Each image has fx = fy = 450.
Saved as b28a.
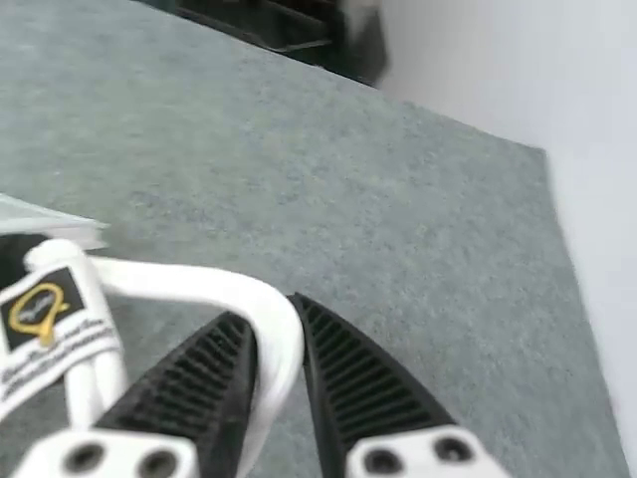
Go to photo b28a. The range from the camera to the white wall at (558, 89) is 67.1 cm.
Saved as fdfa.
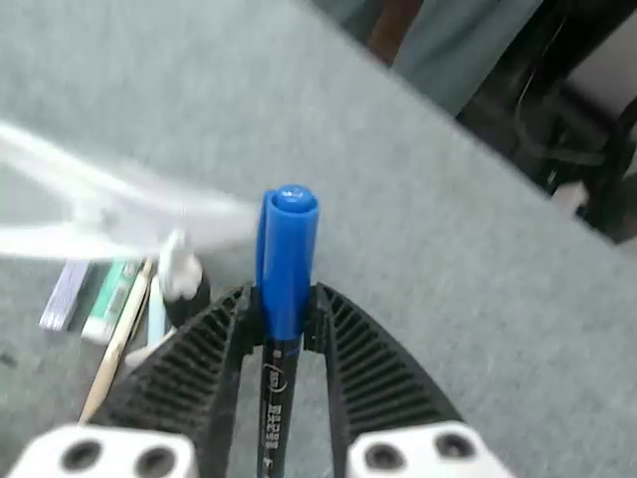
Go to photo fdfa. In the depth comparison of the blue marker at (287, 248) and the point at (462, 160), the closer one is the blue marker at (287, 248).
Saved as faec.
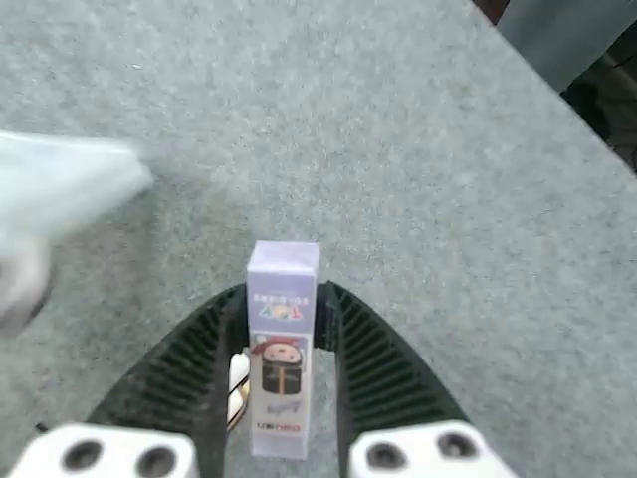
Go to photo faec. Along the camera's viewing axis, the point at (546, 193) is 33.8 cm out.
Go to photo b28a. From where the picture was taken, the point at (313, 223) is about 43.3 cm away.
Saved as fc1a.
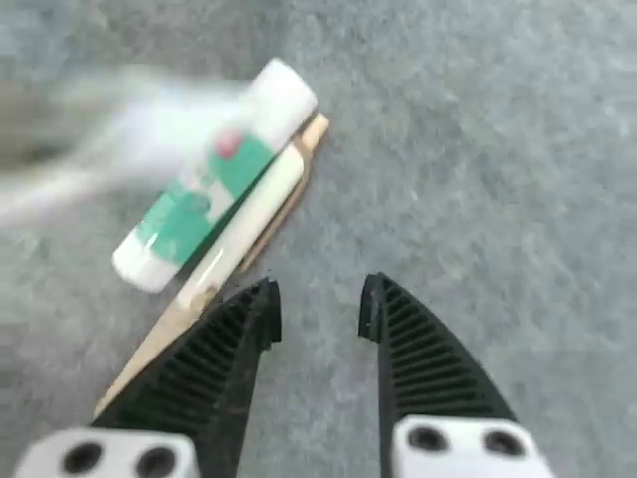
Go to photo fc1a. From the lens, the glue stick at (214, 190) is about 14.6 cm away.
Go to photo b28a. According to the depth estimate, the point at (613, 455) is 43.6 cm from the camera.
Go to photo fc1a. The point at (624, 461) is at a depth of 17.4 cm.
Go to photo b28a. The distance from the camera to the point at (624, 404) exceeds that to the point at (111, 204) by 9.0 cm.
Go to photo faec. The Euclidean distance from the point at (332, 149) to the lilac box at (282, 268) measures 21.9 cm.
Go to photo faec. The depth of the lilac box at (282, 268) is 11.7 cm.
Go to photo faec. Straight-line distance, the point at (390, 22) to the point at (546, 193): 17.6 cm.
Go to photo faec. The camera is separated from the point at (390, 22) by 35.2 cm.
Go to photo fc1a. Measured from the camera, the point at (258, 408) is 16.9 cm away.
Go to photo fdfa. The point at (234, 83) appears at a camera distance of 44.6 cm.
